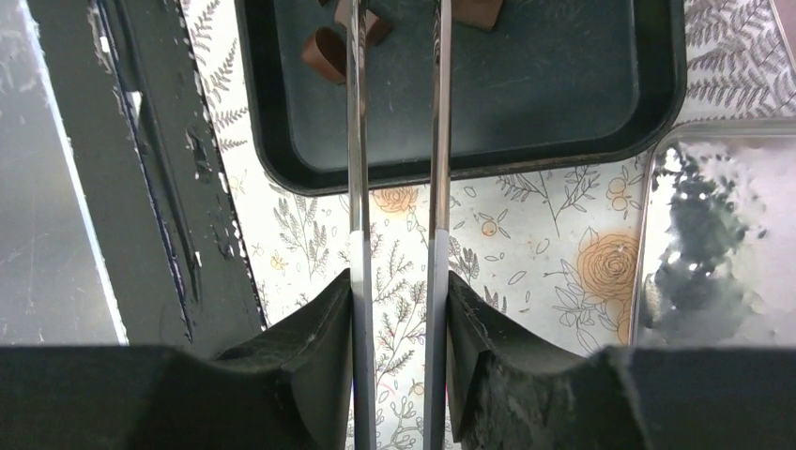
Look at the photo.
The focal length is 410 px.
Query: Is the black tray located at (x=571, y=79) most distant from the left or right edge of the photo?
[A] left
[B] right
Result: A
Query: Panning which way, left or right, would bring the black tray located at (x=571, y=79) through the centre of the view before it exits?
[A] right
[B] left
Result: A
